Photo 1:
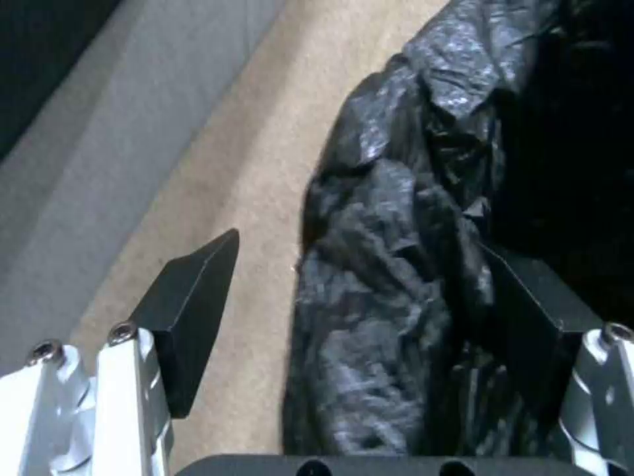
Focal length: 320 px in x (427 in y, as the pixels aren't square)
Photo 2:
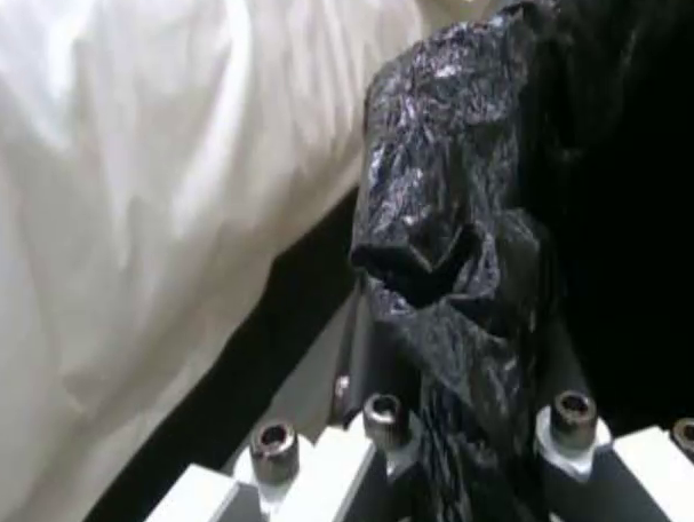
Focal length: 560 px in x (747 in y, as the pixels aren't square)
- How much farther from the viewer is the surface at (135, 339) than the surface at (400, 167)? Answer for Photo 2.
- 27 cm
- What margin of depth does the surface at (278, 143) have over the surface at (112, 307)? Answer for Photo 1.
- 8 cm
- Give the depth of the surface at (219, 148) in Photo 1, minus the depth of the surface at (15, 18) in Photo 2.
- 11 cm
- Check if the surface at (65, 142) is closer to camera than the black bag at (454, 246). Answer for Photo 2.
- No
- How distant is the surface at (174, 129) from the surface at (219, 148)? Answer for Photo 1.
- 7 cm
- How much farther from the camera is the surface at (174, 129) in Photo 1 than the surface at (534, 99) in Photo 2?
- 28 cm
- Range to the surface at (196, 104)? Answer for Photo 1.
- 42 cm
